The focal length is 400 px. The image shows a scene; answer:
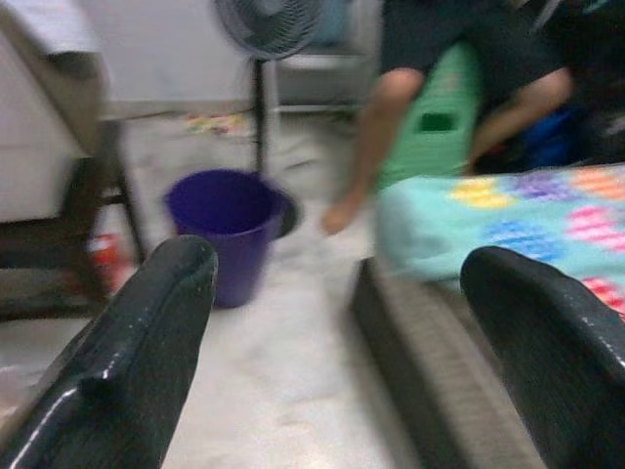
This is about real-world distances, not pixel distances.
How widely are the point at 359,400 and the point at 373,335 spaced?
0.153 metres

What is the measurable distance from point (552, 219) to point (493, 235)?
157mm

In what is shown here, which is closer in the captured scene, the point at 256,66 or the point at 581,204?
the point at 581,204

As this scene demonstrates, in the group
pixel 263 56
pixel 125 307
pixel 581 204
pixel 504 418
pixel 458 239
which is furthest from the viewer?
pixel 263 56

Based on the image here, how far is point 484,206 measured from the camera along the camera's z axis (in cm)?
77.7

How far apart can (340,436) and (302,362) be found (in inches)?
7.62

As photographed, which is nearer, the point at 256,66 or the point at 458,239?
the point at 458,239

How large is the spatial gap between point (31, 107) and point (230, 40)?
0.540 metres

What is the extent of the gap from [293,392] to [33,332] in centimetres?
60.2

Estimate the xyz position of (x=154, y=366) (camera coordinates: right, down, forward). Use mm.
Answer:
(-26, 21, 64)

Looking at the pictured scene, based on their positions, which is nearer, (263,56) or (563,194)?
(563,194)

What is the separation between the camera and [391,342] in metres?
0.851

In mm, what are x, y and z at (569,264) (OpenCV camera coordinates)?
(426, 47, 661)

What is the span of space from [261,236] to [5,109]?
1.710ft

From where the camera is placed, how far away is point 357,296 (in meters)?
0.999

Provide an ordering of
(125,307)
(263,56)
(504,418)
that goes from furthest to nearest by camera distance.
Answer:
(263,56) → (504,418) → (125,307)

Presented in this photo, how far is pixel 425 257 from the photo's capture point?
0.683 meters

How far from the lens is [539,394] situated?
0.072 metres

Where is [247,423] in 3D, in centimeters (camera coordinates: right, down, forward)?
(-14.8, 40.8, 86.3)

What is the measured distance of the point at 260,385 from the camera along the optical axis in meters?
0.930

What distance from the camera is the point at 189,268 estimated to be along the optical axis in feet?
0.265

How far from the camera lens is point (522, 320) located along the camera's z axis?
7.8 centimetres

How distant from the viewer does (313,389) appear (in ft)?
3.073
